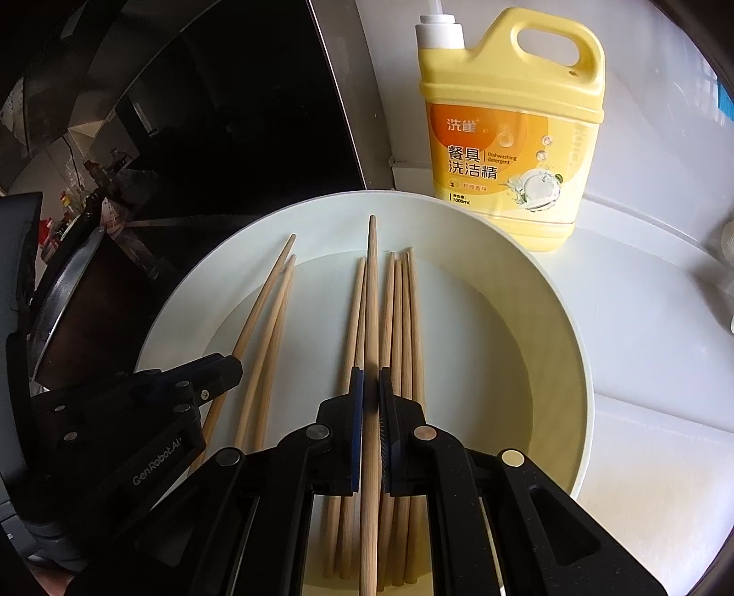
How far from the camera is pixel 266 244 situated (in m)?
0.227

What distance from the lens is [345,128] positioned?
0.205m

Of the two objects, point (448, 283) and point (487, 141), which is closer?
point (487, 141)

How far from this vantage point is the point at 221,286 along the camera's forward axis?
0.732ft

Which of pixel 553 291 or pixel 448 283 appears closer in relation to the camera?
pixel 553 291

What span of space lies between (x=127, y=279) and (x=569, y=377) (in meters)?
0.355

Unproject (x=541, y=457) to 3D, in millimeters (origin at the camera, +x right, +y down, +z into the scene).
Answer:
(91, 77, 115)

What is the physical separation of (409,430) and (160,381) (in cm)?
11.8

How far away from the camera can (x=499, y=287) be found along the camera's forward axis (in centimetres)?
17.5

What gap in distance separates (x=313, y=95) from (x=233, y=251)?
15.1 centimetres

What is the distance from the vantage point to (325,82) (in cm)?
16.8

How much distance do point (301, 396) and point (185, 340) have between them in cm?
11.7

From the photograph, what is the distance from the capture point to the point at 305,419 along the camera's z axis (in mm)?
174

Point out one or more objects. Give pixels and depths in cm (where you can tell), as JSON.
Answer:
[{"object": "yellow detergent bottle", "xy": [508, 138], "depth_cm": 15.0}, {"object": "white tabletop", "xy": [642, 321]}]

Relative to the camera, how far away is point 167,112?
220mm

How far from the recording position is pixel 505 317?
0.179m

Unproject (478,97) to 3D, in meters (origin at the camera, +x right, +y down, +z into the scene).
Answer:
(0.071, -0.140, 0.133)

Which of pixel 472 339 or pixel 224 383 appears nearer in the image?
pixel 224 383
